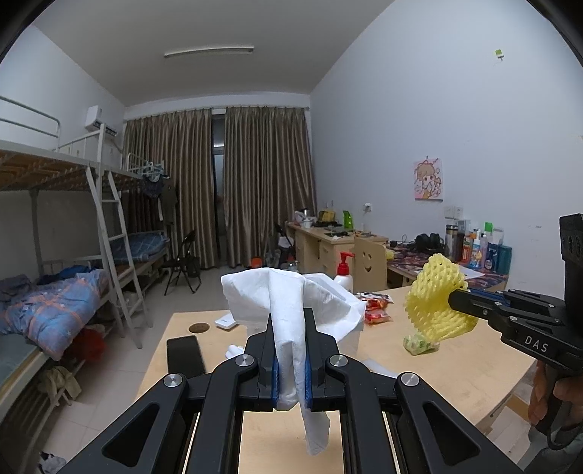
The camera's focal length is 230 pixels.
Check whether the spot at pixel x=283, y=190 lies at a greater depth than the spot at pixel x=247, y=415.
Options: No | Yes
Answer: Yes
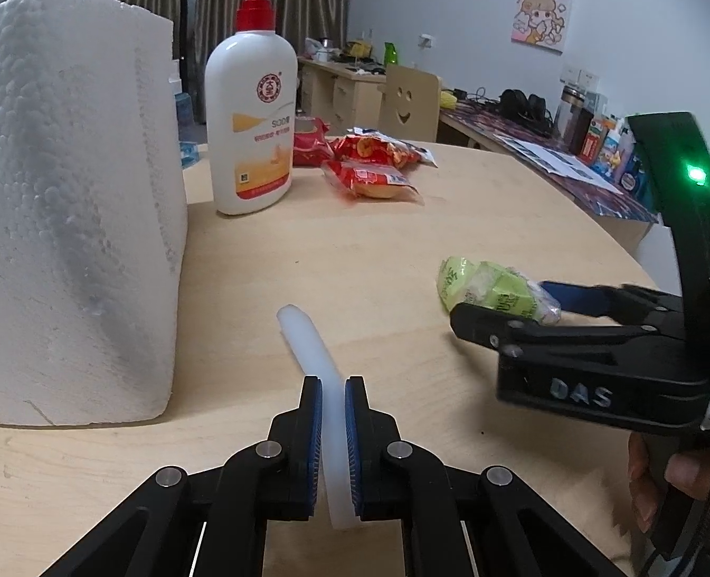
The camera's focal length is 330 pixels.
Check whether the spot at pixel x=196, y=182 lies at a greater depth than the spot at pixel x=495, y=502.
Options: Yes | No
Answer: Yes
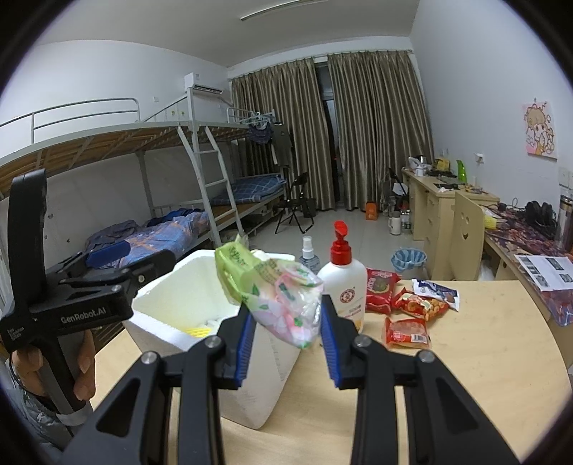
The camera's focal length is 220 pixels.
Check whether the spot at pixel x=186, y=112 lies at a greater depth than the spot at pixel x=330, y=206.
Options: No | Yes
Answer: No
